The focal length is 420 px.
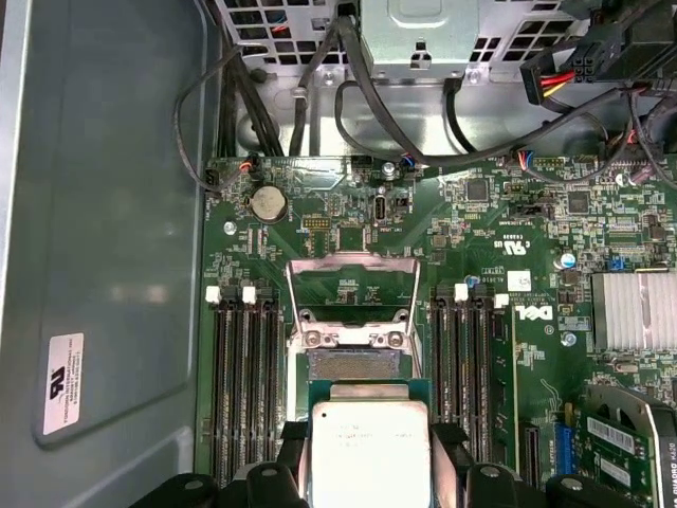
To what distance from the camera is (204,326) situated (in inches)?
9.56

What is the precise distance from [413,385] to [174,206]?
0.487ft

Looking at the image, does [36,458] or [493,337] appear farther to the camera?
[493,337]

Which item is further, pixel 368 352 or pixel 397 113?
pixel 397 113

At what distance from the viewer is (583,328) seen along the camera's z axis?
234 mm

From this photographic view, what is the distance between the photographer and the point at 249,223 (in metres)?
0.251

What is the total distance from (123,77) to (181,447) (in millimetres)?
188

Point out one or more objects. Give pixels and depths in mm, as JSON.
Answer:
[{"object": "cpu", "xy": [369, 446], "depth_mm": 145}]

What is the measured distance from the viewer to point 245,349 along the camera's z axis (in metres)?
0.240

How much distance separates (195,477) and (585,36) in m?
0.205

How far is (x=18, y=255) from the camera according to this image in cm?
10.5

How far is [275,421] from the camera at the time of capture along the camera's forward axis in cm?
23.3

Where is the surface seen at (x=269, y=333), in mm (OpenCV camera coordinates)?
(-40, 42, 239)

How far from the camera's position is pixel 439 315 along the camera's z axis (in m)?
0.237

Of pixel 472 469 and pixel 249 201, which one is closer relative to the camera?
pixel 472 469

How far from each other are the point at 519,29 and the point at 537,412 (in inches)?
8.37

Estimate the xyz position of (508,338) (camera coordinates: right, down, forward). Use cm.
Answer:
(8.5, 3.9, 20.9)

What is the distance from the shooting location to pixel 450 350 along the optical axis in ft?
0.769
